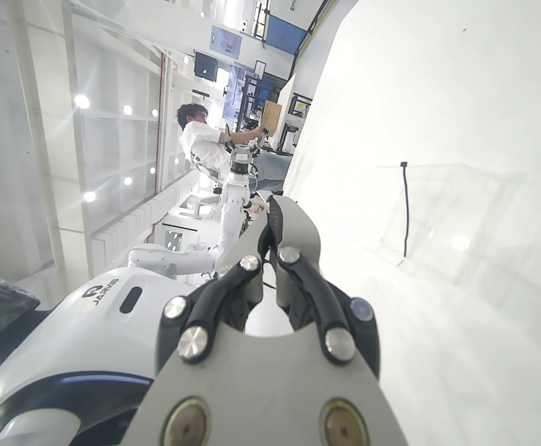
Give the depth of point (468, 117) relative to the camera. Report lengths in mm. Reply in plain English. The depth of point (468, 117) is 180 millimeters.
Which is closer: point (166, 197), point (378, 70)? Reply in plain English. Point (166, 197) and point (378, 70) differ in depth, and the closer of them is point (378, 70).
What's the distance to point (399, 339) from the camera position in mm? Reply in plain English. The z-distance from the camera to point (399, 339) is 193 millimeters.
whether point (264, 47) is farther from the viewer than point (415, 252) yes
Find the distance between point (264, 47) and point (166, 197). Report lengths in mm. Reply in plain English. Point (264, 47) and point (166, 197) are 4350 millimeters apart.
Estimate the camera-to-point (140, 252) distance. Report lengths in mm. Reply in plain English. Relative to the camera, point (140, 252) sits at a depth of 610 millimeters.
